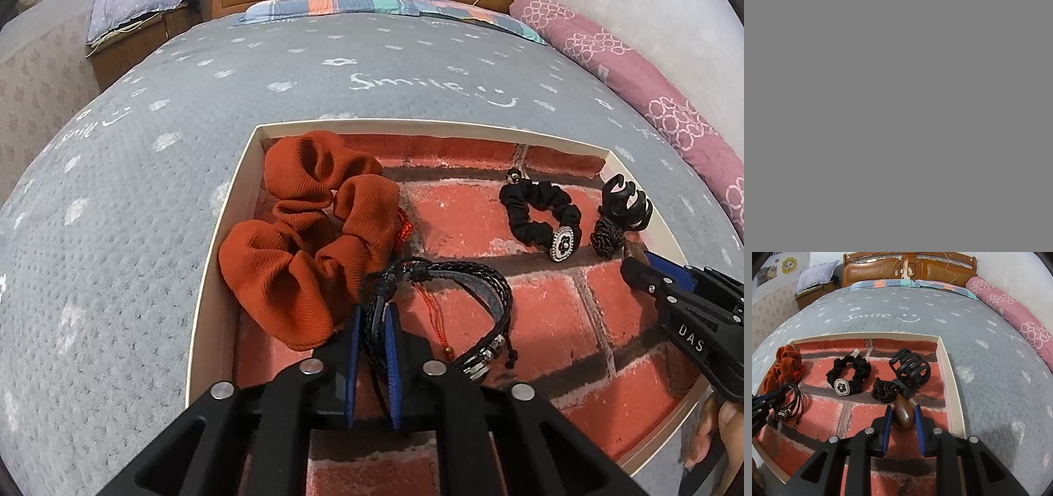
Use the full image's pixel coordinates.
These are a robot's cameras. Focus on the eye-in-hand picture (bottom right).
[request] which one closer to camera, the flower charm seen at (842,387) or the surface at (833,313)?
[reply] flower charm seen at (842,387)
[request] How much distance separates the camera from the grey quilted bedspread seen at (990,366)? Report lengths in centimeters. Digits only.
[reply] 19.3
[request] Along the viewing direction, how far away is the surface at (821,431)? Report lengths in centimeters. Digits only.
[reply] 10.6
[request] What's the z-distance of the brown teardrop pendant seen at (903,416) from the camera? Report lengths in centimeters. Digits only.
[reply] 11.2
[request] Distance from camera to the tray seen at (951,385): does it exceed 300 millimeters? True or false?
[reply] false
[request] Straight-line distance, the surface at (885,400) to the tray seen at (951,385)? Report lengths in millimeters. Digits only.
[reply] 77
